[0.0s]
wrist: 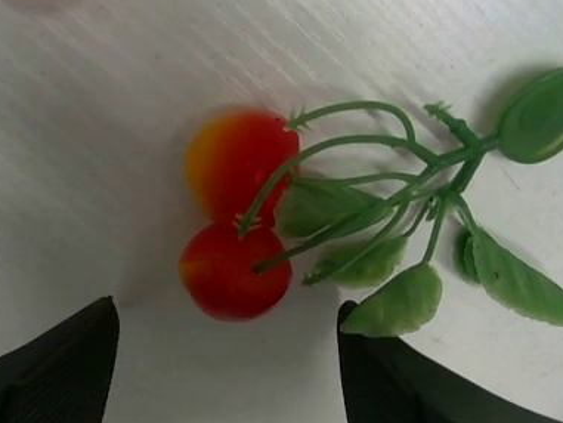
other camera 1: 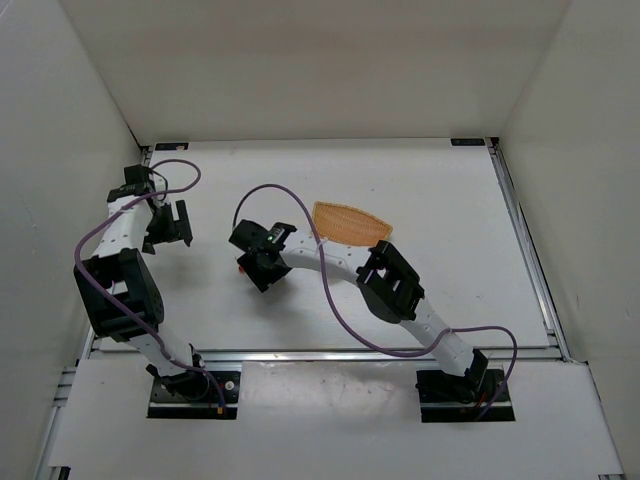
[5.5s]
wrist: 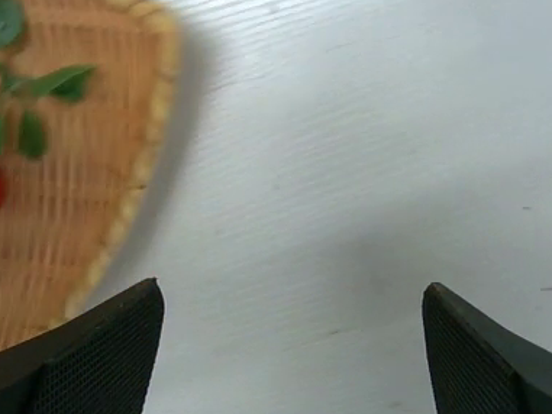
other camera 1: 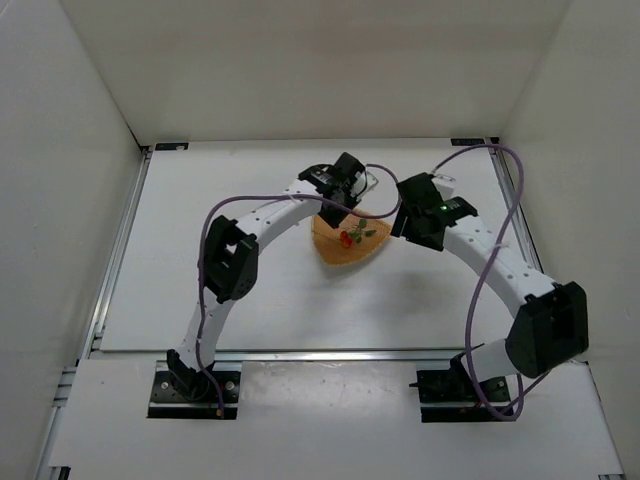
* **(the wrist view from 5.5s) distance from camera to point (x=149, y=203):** 28.2 cm
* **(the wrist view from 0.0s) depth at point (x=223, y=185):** 12.5 cm
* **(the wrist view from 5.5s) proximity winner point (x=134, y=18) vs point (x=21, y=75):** point (x=134, y=18)
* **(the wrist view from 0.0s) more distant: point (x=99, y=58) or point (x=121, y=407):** point (x=121, y=407)
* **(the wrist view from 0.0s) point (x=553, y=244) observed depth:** 15.1 cm
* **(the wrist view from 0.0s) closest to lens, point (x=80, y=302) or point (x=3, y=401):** point (x=3, y=401)
